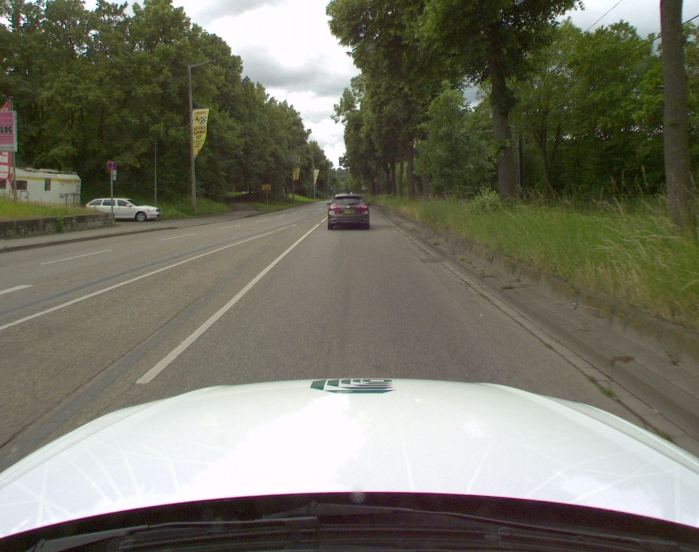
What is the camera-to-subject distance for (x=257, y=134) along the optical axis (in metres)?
50.0

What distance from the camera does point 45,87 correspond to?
103 feet

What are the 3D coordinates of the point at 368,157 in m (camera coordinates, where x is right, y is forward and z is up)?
(2.18, 55.46, 13.33)

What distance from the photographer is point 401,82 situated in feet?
57.4

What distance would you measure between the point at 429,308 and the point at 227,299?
301 cm

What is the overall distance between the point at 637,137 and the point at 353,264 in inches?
1047

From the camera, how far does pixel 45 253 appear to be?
1403cm

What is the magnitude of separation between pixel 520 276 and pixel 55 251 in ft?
43.3

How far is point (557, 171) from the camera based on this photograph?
149 feet

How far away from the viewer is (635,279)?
15.7 feet

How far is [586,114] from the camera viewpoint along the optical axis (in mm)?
32251

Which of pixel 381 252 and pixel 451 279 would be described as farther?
pixel 381 252

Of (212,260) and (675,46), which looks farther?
(212,260)

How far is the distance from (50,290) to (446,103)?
60.6ft

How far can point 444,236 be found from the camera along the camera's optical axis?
1374 centimetres

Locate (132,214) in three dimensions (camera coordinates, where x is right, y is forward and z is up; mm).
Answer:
(-13453, 30506, 3795)

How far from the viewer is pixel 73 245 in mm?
16556

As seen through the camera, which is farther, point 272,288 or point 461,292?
point 272,288

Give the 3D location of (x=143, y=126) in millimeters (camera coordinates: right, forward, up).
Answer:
(-17399, 40419, 12437)

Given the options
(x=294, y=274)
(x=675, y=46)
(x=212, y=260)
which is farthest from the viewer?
(x=212, y=260)

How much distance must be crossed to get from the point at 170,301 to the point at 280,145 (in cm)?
5936

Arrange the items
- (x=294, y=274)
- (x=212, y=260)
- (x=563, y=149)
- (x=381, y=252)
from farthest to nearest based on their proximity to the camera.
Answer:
(x=563, y=149)
(x=381, y=252)
(x=212, y=260)
(x=294, y=274)

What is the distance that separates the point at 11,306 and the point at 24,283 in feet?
6.39
